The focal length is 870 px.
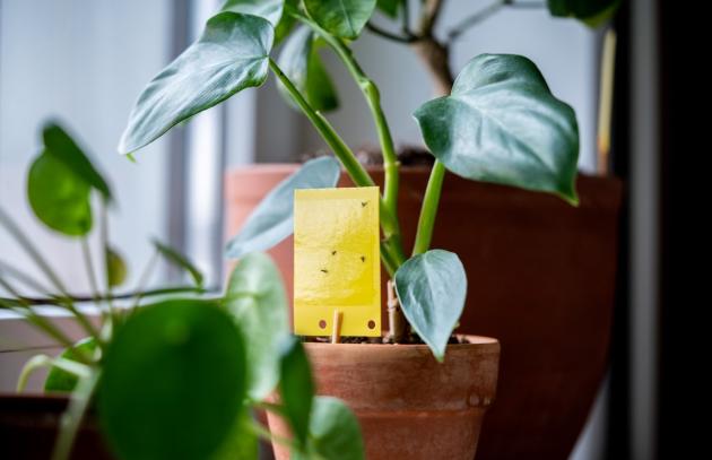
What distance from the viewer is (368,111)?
1.66 meters

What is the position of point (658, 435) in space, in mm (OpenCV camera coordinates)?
(479, 326, 1377)

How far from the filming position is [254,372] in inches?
19.8

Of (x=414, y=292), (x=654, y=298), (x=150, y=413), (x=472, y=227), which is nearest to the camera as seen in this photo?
(x=150, y=413)

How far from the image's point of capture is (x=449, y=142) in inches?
22.9

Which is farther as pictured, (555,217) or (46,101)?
(46,101)

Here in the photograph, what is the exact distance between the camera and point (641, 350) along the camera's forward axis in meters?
1.40

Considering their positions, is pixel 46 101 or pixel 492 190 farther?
pixel 46 101

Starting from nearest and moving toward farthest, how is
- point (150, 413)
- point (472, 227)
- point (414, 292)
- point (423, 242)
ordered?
point (150, 413), point (414, 292), point (423, 242), point (472, 227)

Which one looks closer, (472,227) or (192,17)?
(472,227)

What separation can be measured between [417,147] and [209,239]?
548mm

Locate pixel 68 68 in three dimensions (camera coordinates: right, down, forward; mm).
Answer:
(-424, -238, 1280)

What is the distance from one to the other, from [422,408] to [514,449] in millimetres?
369

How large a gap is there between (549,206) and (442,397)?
1.31 ft

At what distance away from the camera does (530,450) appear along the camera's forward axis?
3.34ft

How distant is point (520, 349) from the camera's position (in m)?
1.01

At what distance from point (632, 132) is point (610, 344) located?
1.15ft

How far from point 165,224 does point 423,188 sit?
2.21 ft

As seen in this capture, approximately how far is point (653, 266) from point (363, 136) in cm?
59

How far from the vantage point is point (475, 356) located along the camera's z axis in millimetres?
699

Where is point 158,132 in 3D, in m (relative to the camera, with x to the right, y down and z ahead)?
(-0.14, -0.07, 0.64)

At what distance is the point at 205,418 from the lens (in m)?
0.40

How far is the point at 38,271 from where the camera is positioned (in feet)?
4.06
